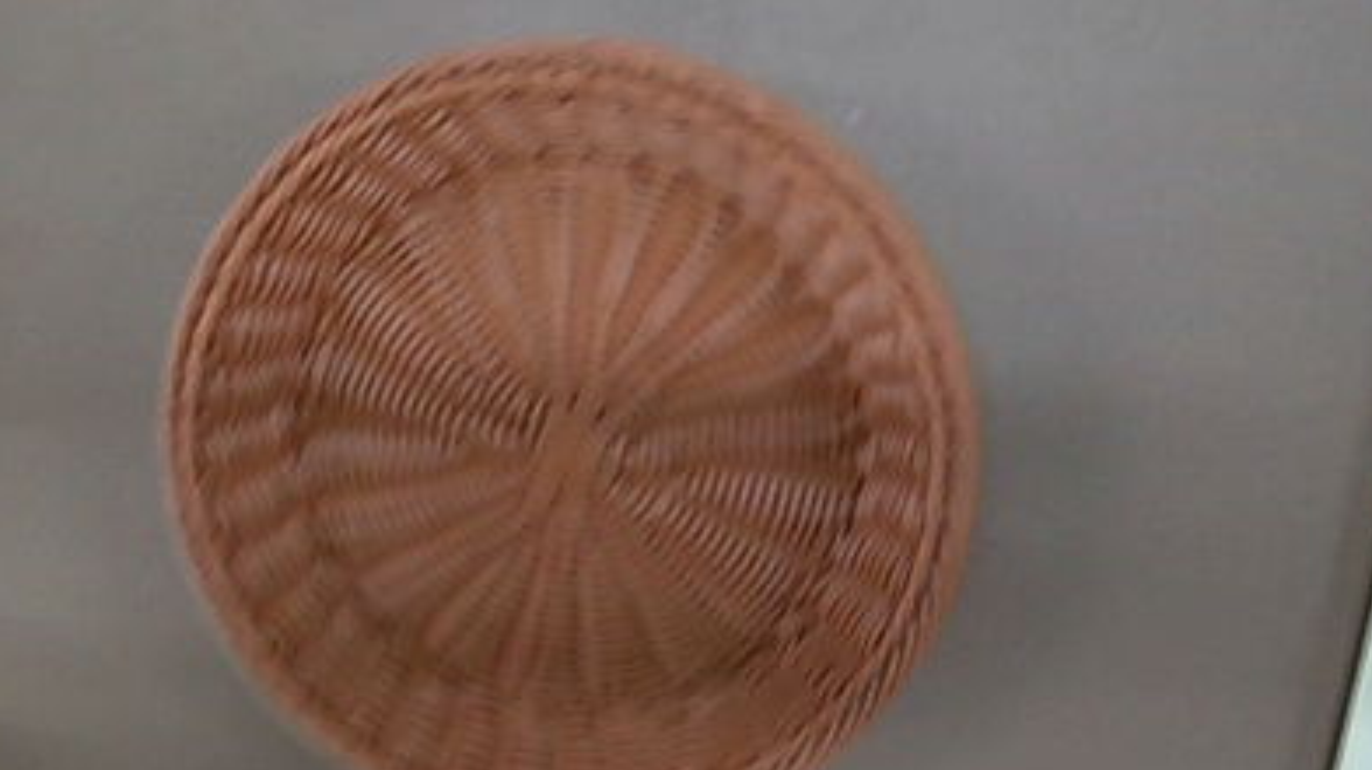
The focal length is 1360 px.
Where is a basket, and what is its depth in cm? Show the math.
Position in the image: (575, 407)
Edge pixels: (241, 195), (901, 679)
Apparent size = sqrt((901 - 241)**2 + (679 - 195)**2) = 818 px
Physical size ~ 28.9 cm
Distance = focal length * physical size / apparent size = 1360 * 28.9 / 818 = 48.0 cm
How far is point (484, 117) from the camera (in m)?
0.468
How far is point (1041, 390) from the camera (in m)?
0.520
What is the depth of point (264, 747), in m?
0.589
